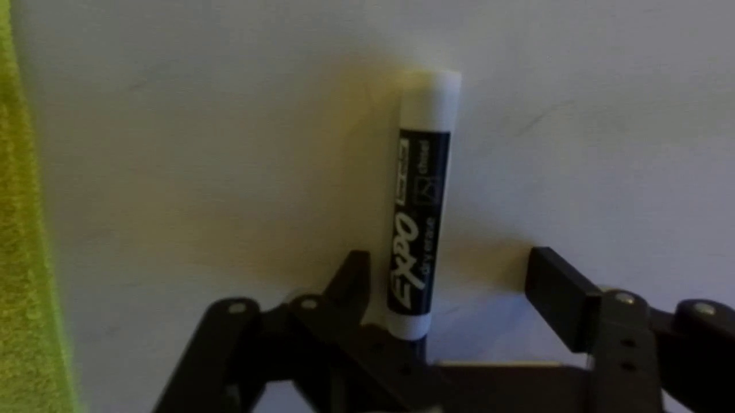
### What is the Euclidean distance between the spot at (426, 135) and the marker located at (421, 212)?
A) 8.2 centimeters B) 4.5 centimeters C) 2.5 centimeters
C

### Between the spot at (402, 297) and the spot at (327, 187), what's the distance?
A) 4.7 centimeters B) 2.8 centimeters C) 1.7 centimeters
A

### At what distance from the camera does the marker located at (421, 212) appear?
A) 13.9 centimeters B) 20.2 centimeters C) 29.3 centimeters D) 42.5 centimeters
A

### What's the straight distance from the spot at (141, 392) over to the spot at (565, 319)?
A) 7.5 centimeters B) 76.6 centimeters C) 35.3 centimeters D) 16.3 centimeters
D

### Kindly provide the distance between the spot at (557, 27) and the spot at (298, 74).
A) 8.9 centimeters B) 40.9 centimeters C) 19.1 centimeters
A

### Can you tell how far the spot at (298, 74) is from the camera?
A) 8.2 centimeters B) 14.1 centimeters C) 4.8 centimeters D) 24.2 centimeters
B

